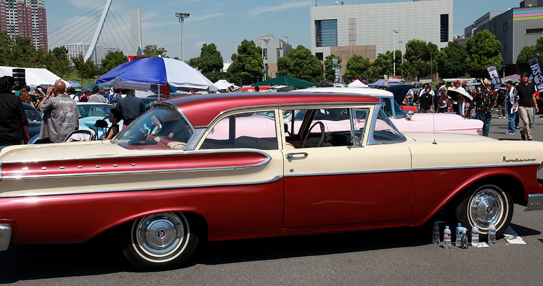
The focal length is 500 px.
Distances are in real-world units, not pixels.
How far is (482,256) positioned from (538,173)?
5278 millimetres

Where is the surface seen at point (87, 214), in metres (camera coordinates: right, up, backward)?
(-1.47, -0.57, -3.95)

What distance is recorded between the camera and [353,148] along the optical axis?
4.71 meters

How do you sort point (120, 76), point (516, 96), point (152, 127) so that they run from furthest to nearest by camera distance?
point (516, 96)
point (120, 76)
point (152, 127)

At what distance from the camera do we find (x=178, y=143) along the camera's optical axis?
4.36 meters

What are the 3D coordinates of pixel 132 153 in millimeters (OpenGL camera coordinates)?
(-1183, -86, -4229)

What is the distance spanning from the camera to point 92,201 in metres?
3.95

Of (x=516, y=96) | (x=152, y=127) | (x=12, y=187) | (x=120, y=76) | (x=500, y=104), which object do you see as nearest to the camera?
(x=12, y=187)

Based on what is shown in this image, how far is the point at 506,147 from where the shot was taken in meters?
5.06

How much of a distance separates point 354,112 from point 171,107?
1765mm

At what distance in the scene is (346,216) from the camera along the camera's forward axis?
4615mm

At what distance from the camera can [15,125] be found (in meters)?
7.52

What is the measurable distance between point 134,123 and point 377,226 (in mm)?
2600

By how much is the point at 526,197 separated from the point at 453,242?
2.80ft

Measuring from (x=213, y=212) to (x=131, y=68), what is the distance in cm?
817

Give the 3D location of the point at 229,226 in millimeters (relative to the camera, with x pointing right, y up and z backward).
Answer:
(-368, -728, -4353)

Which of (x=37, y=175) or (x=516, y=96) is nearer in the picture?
(x=37, y=175)

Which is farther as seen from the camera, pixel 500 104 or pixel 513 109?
pixel 500 104

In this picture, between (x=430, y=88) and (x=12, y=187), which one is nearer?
(x=12, y=187)

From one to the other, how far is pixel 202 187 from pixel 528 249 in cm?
326

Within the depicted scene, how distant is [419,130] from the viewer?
1033 cm

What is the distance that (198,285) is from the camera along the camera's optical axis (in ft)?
13.2

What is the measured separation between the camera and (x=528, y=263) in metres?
4.58
